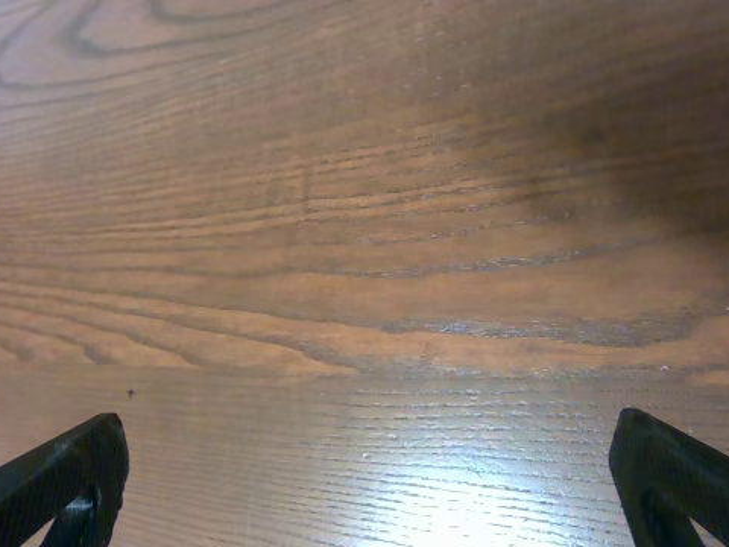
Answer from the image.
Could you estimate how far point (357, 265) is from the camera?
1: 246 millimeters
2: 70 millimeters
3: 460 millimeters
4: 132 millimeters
1: 246 millimeters
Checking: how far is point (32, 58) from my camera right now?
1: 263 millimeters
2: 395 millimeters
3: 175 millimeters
2: 395 millimeters
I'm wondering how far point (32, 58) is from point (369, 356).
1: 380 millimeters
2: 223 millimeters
1: 380 millimeters
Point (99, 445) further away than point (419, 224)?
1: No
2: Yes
1: No
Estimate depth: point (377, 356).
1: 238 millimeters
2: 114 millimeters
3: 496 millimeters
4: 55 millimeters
1: 238 millimeters
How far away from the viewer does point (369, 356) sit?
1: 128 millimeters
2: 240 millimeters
2: 240 millimeters
